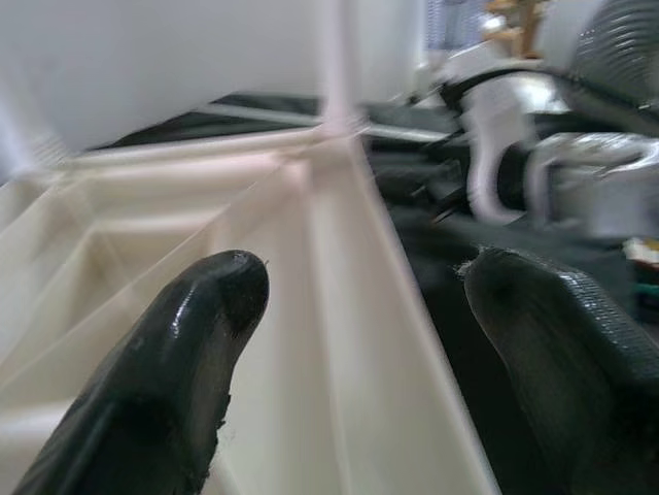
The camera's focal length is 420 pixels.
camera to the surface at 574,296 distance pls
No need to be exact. 7cm.
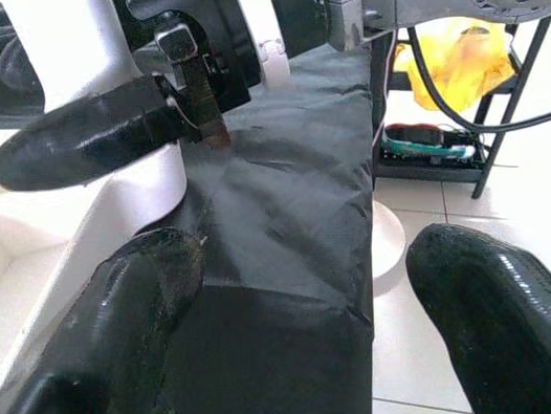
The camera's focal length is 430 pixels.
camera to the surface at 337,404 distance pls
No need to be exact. 14cm.
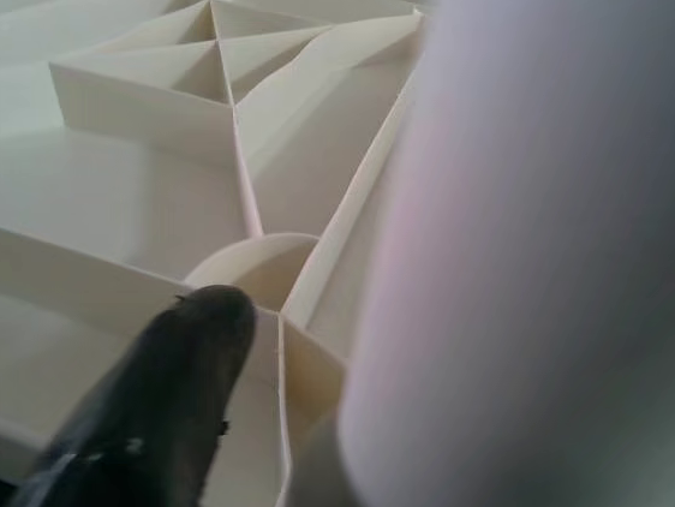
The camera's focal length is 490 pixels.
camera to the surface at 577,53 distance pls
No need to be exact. 7cm.
